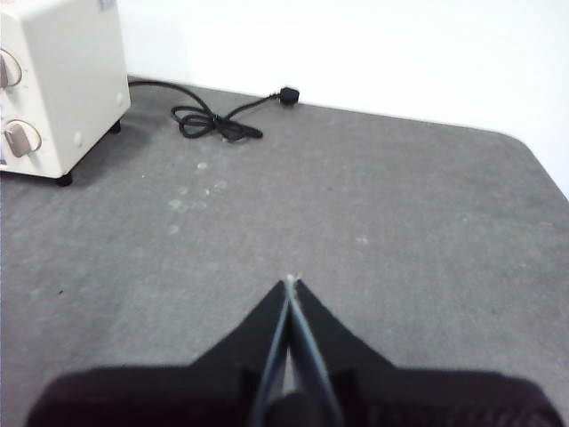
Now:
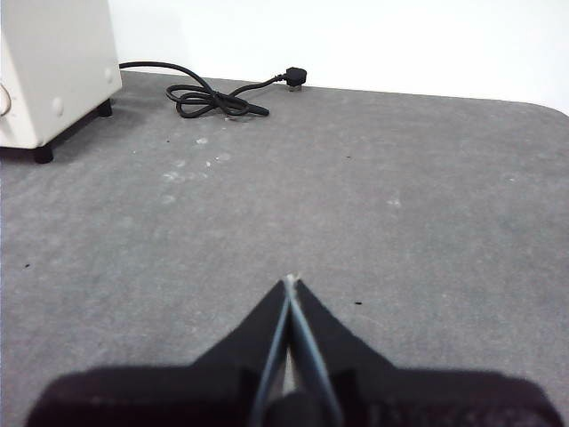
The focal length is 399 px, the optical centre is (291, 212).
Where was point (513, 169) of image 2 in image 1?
[468, 208]
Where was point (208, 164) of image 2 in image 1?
[207, 192]
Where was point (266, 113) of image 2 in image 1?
[260, 135]
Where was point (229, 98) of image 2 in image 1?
[227, 120]
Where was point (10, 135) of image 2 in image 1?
[38, 167]
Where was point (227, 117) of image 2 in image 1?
[224, 139]
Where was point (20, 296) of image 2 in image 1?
[58, 320]
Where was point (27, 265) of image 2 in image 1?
[60, 292]
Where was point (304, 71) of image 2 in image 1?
[297, 92]
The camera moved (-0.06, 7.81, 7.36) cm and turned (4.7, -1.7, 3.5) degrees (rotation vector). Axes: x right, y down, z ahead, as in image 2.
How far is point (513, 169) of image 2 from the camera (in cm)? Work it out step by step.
Same point in image 1: (468, 208)
Lens distortion: small
Without the rotation = (468, 208) rotated by (-4.7, 1.7, -3.5) degrees = (483, 230)
Parallax in y = 230 - 169 = 61 px
Pixels from centre = 230 - 212 = 18 px
Depth = (focal length × move down - pixels from centre × move ahead) / parallax = (399 × 7.81 - 18 × 7.36) / 61 = (3116.19 - 132.48) / 61 = 2983.71 / 61 = 48.9 cm
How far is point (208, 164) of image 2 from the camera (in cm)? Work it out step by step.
Same point in image 1: (207, 192)
Lens distortion: small
Without the rotation = (207, 192) rotated by (-4.7, 1.7, -3.5) degrees = (219, 230)
Parallax in y = 230 - 164 = 66 px
Pixels from centre = 230 - 212 = 18 px
Depth = (focal length × move down - pixels from centre × move ahead) / parallax = (399 × 7.81 - 18 × 7.36) / 66 = (3116.19 - 132.48) / 66 = 2983.71 / 66 = 45.2 cm
